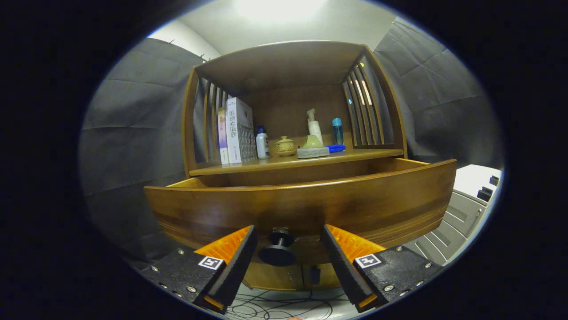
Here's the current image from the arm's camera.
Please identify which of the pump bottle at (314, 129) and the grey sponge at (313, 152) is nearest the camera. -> It looks like the grey sponge is nearer.
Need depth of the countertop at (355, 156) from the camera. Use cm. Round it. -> I'd estimate 27 centimetres.
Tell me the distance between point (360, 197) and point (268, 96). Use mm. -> It's about 644 millimetres.
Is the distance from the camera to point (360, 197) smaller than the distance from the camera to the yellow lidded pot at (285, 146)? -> Yep
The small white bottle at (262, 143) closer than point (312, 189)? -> Nope
